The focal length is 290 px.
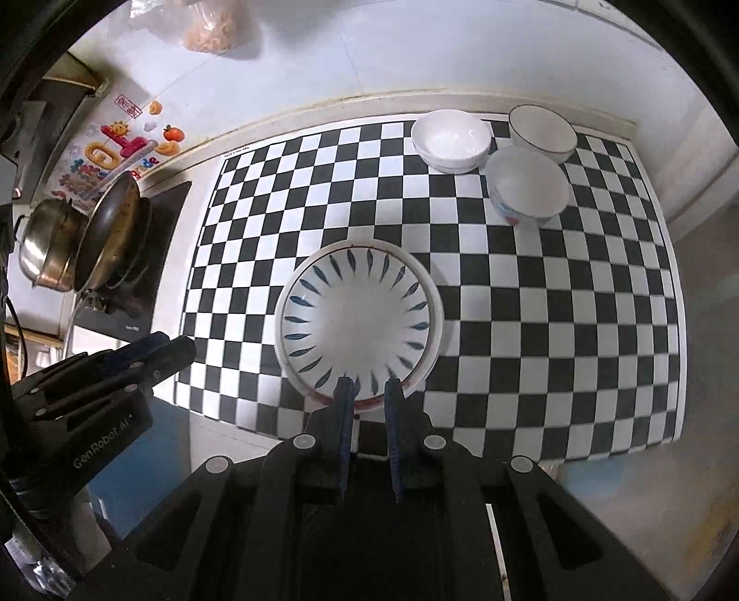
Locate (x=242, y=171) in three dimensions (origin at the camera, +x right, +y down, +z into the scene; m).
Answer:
(-0.258, -0.291, 0.497)

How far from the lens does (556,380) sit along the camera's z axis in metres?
0.291

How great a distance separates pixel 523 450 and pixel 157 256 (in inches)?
30.55

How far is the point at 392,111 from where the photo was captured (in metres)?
0.428

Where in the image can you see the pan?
(111, 226)

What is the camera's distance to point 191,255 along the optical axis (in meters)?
0.482

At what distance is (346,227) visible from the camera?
0.403 metres

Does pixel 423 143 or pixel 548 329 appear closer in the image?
pixel 548 329

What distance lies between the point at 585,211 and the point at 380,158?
0.339 meters

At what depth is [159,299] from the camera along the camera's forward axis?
0.489 meters

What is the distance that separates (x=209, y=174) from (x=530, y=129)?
0.652 m

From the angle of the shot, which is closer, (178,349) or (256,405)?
(178,349)

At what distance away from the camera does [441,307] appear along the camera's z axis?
30.2 cm

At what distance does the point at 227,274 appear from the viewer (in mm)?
444

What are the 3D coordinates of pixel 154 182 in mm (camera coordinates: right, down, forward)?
(-632, -385, 603)

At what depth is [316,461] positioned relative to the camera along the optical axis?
74 millimetres

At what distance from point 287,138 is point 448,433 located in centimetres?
58.7
